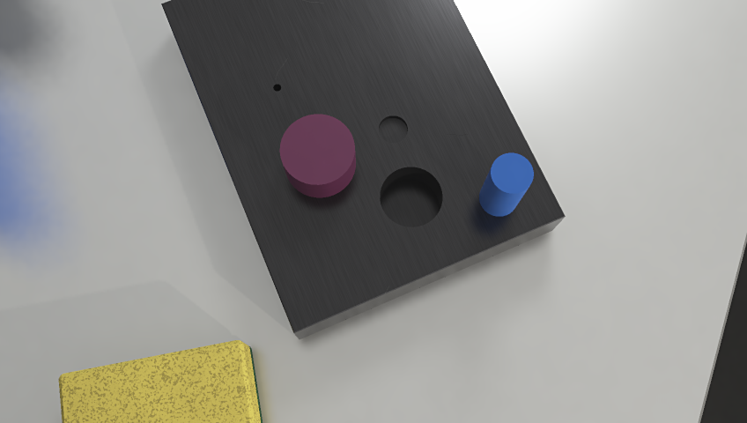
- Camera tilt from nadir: 15 deg
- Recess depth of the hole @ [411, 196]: 0.022 metres
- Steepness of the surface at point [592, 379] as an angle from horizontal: 0 deg
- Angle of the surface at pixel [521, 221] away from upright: 90 deg
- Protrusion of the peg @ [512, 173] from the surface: 0.043 metres
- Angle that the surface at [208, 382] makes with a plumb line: 90 deg
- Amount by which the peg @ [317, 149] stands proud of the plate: 0.023 metres
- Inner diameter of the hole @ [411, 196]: 0.034 metres
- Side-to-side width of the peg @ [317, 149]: 0.039 metres
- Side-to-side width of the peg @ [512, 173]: 0.021 metres
